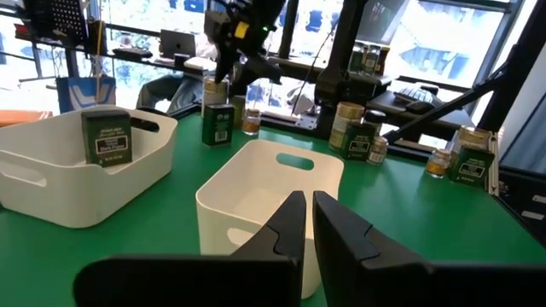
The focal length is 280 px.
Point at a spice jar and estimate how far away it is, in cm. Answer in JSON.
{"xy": [438, 162], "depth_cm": 60.0}
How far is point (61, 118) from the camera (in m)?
0.382
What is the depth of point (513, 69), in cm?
58.2
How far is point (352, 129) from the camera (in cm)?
58.8
